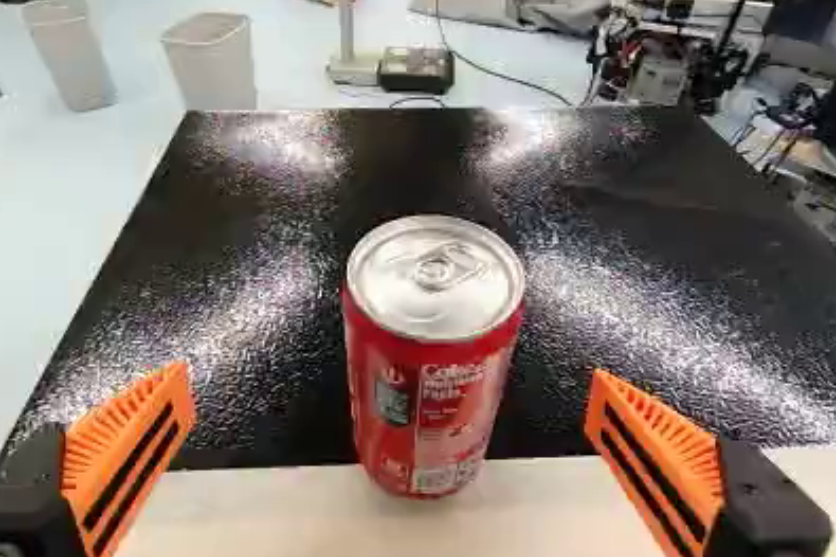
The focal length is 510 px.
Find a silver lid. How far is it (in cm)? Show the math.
Pixel: (432, 276)
Edges: (348, 279), (523, 279)
Size in the image = 523 − 348 = 175 px
Physical size ≈ 5.5 cm
Distance = focal length × physical size ÷ size in the image = 510 × 5.5 ÷ 175 = 16.0 cm
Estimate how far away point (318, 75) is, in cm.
252.2
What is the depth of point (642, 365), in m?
0.263
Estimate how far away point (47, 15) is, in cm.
202.7
